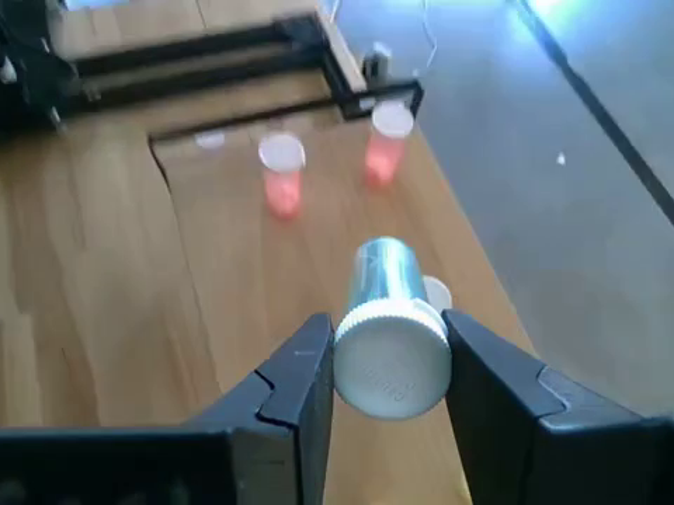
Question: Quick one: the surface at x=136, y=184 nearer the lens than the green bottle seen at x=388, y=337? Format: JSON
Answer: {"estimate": false}

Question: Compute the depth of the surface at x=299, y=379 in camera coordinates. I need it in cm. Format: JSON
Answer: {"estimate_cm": 7.1}

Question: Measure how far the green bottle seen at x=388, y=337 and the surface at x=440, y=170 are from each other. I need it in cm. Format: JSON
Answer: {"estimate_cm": 28.1}

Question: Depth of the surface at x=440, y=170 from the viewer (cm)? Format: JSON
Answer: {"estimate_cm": 35.3}

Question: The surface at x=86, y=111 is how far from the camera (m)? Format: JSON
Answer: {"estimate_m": 0.523}

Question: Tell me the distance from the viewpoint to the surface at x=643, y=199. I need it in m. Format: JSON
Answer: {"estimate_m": 1.593}

